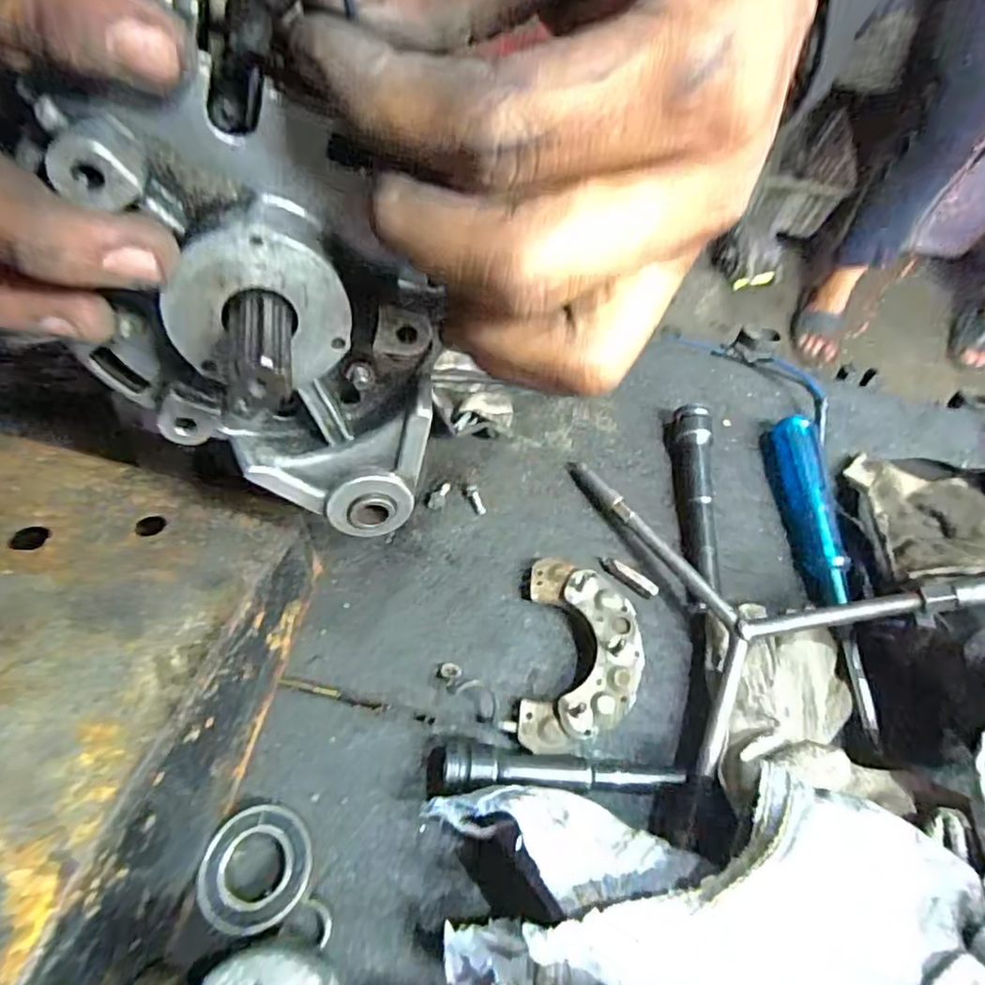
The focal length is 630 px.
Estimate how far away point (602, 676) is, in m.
0.306
